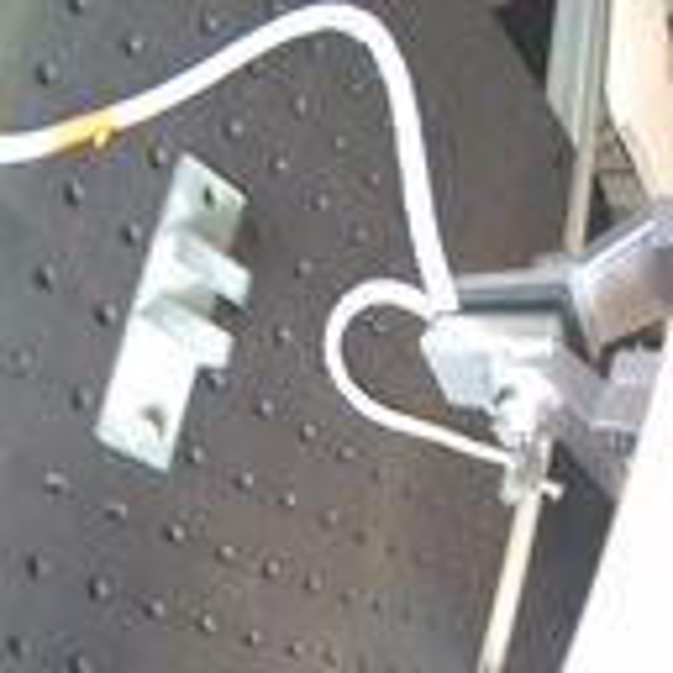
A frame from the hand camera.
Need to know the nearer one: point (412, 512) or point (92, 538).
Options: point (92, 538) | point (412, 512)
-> point (92, 538)
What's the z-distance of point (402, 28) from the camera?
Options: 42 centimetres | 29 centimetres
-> 29 centimetres
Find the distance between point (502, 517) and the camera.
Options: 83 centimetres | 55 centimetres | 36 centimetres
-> 36 centimetres
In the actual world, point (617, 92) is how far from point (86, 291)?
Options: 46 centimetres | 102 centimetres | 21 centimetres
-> 46 centimetres
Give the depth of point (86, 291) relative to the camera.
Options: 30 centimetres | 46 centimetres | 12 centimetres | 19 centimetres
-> 19 centimetres
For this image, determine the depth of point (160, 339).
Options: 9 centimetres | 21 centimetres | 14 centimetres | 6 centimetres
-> 21 centimetres
